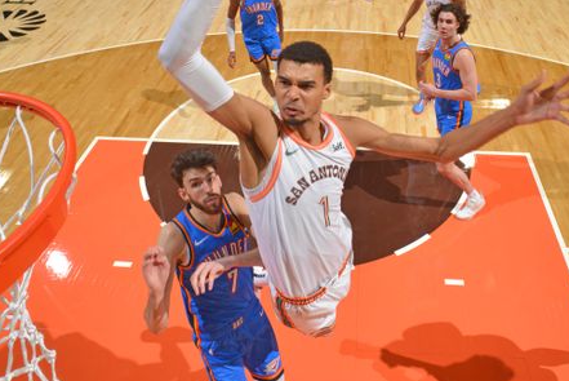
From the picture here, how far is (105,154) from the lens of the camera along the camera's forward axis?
6.21m

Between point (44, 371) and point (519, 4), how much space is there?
29.9ft

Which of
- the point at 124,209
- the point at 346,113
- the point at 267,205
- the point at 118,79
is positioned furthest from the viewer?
the point at 118,79

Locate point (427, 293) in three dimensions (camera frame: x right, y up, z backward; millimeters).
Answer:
(1186, -842, -4497)

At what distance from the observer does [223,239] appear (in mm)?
3017

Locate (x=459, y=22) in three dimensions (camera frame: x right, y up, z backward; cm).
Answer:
(157, 149, -462)

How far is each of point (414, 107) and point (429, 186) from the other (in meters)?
1.48

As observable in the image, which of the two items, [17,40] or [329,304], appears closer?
[329,304]

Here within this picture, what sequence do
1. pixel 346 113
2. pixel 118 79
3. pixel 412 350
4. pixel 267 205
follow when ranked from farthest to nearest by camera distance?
pixel 118 79 → pixel 346 113 → pixel 412 350 → pixel 267 205

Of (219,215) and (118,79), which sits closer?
(219,215)

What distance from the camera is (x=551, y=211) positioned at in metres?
5.15

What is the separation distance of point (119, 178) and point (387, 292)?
3.02 metres

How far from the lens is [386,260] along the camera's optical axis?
4.80 meters

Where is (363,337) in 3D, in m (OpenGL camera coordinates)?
(0.61, -1.11, -4.24)

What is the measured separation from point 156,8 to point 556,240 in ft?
25.7

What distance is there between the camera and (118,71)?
7848 mm

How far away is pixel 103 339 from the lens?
4403mm

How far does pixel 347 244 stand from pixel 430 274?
2383 mm

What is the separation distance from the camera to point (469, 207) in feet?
16.8

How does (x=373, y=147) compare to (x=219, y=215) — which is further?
(x=219, y=215)

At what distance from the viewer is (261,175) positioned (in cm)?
218

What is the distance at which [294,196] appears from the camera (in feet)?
7.29

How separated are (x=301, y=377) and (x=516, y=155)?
353 centimetres
